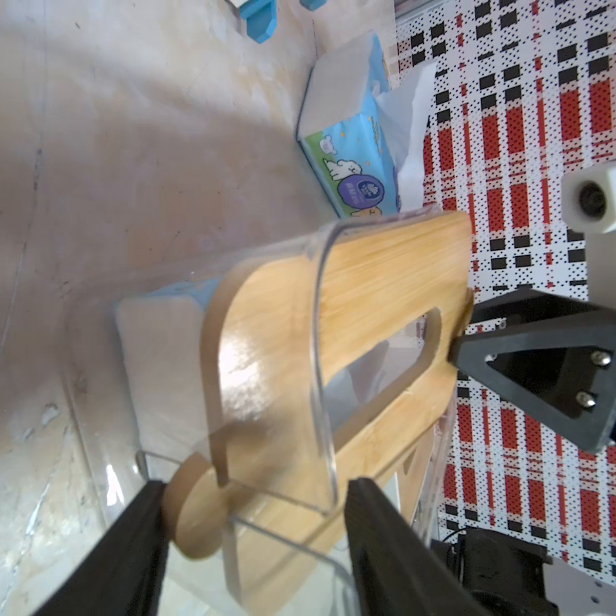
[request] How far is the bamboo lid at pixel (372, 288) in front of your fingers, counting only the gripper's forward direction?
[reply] Roughly 44 mm ahead of the tips.
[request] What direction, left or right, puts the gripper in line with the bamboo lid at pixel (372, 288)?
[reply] I'd say right.
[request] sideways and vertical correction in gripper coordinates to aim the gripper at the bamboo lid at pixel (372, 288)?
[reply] It's 39 mm right and 40 mm up in the gripper's frame.
